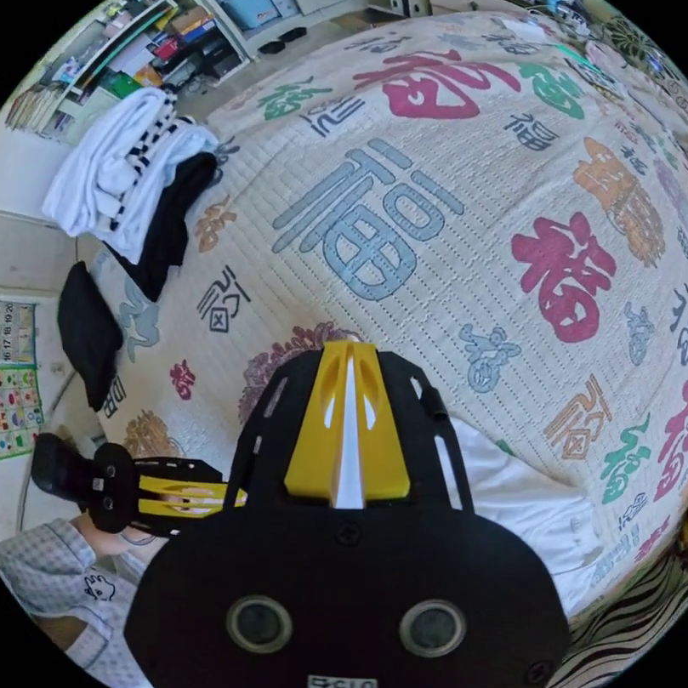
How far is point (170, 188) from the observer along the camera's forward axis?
0.219 metres

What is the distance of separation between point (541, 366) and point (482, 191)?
179 millimetres

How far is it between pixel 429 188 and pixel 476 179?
0.052 m

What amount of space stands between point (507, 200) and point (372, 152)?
0.485ft

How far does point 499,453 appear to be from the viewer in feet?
0.609

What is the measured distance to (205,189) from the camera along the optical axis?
0.831ft

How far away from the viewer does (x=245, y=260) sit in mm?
240

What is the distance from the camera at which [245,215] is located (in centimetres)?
24.0

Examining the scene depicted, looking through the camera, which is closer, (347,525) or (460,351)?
(347,525)

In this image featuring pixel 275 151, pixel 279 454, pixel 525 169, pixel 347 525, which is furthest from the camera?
pixel 275 151

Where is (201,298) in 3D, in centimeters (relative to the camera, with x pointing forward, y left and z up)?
(25.5, 17.0, 5.5)

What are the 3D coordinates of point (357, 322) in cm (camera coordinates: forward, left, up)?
(21.8, -1.2, 2.0)

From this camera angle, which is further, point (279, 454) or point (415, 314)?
point (415, 314)

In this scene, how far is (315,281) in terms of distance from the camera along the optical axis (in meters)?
0.225

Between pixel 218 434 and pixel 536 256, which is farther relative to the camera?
pixel 218 434

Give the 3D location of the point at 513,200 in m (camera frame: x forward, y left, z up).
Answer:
(0.177, -0.167, 0.144)

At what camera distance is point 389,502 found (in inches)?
2.22

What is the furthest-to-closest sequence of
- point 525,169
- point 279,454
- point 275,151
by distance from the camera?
point 275,151
point 525,169
point 279,454

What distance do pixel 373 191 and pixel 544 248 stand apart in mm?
180

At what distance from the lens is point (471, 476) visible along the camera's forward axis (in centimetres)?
18.3

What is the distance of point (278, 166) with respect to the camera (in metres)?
0.229

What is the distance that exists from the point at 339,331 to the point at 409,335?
0.064 metres

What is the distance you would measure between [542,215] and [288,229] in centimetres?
26.4
